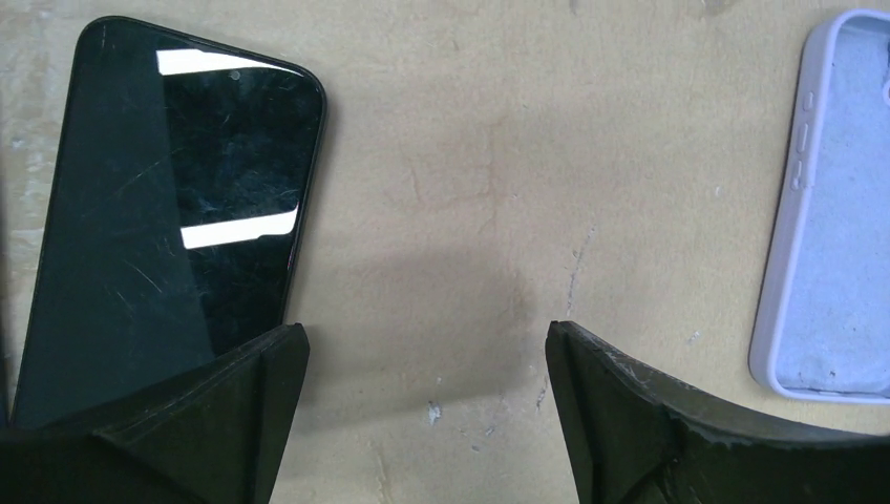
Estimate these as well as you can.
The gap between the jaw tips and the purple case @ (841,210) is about 6.9 in.
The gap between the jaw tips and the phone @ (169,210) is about 3.5 in.
